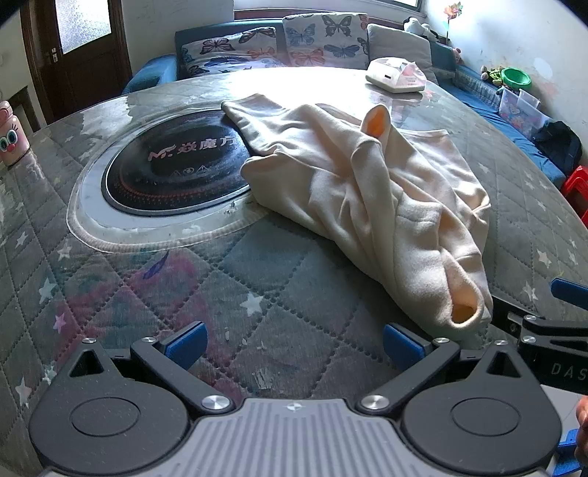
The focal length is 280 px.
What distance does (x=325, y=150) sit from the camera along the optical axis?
9.70 inches

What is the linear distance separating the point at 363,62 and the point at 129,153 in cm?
188.1

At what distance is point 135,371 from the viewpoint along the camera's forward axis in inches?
3.17

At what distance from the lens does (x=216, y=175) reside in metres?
0.261

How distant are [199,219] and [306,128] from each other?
0.511ft

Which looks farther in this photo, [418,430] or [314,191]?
[314,191]

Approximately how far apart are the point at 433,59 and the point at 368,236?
246.4 centimetres

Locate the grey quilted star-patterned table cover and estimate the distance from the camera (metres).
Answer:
[257, 279], 0.188 metres

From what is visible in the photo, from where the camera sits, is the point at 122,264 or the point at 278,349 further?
the point at 122,264

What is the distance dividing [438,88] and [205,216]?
2.224 ft

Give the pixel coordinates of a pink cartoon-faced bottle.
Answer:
(11, 134)

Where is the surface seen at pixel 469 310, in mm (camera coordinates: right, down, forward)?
(97, 29, 129)

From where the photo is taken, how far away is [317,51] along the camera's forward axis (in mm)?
1420

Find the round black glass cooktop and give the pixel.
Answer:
(172, 172)

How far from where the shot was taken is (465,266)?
151 millimetres

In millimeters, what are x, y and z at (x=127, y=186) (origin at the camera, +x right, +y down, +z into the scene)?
(-186, -79, 254)

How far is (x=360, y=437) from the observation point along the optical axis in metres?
0.048

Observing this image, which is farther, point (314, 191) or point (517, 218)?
point (517, 218)

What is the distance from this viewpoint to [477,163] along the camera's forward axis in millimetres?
311

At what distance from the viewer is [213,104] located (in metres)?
0.378
